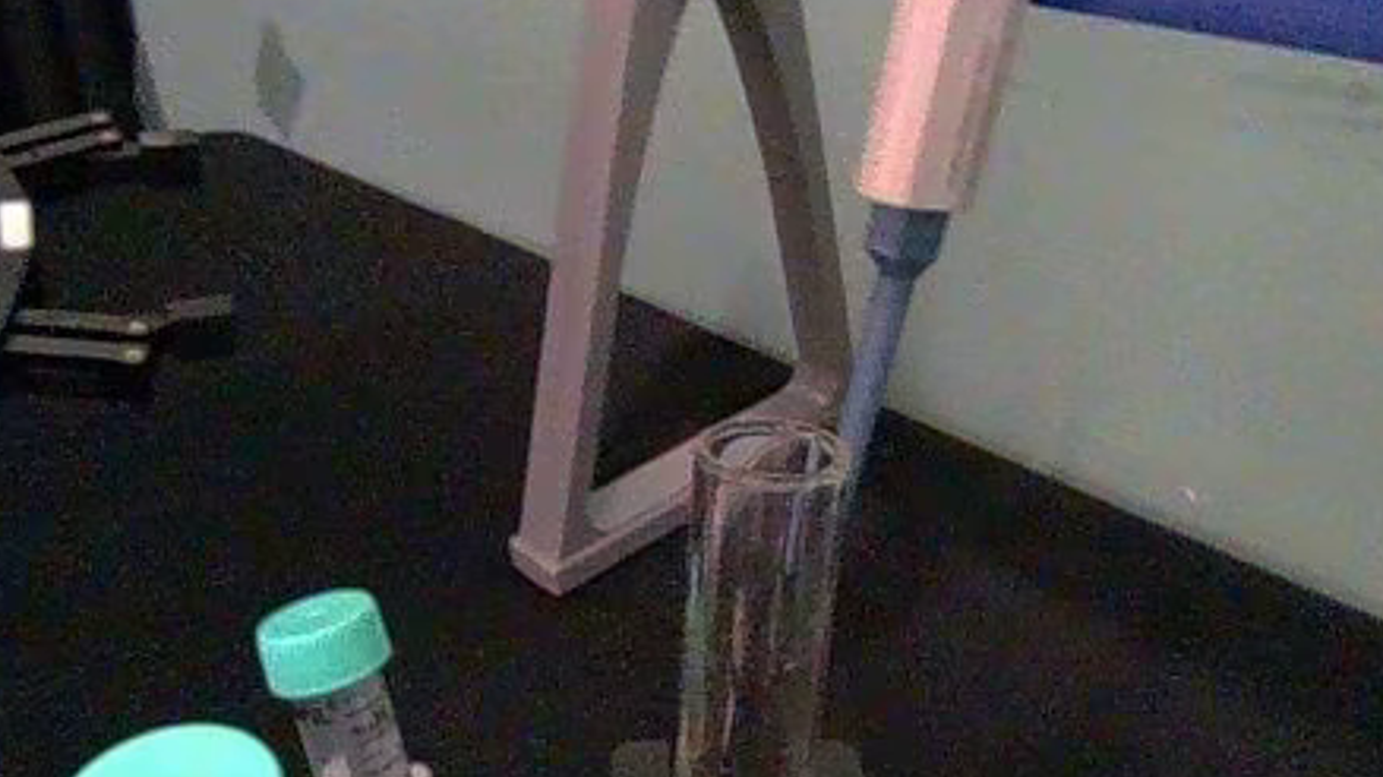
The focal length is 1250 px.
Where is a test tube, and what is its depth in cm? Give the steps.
Location: (724, 709)
Edges: (679, 721), (812, 730)
Size in the image = sqrt((812 - 679)**2 + (730 - 721)**2) = 133 px
Actual size ~ 1.5 cm
Distance from the camera = focal length * actual size / size in the image = 1250 * 1.5 / 133 = 14.1 cm
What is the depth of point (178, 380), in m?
0.551
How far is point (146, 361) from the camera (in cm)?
34.4
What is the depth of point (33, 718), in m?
0.370
